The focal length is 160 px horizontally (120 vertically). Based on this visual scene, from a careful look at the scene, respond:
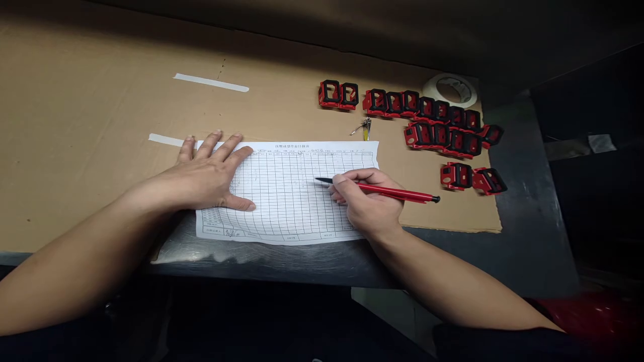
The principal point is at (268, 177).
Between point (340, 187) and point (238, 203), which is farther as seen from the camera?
point (238, 203)

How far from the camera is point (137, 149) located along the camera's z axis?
0.23 metres

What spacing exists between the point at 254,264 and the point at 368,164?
0.28 metres

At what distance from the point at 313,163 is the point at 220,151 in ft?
0.49

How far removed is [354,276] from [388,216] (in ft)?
0.49

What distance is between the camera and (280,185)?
24.8 centimetres

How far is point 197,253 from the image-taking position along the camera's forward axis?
0.714ft

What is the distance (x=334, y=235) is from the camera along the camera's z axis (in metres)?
0.24

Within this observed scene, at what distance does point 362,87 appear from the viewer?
0.31 meters

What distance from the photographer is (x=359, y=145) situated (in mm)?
274

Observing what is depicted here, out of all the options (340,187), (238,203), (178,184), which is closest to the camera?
(178,184)

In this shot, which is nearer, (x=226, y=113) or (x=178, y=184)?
(x=178, y=184)

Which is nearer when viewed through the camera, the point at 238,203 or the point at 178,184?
the point at 178,184

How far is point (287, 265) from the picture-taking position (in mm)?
229

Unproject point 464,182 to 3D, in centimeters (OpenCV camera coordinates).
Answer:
(34.0, 1.2, 27.6)

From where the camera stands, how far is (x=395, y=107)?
298 millimetres

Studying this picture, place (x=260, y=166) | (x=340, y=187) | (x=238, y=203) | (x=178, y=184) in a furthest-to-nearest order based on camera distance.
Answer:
(x=260, y=166) > (x=238, y=203) > (x=340, y=187) > (x=178, y=184)

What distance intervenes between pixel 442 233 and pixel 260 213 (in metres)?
0.32

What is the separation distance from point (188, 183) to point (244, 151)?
102 mm

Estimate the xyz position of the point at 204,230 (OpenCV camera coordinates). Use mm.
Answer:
(-65, 71, 160)

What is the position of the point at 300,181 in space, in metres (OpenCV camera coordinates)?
(0.049, 0.009, 0.254)

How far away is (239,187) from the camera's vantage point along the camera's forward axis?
240 mm

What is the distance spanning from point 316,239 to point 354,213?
87mm
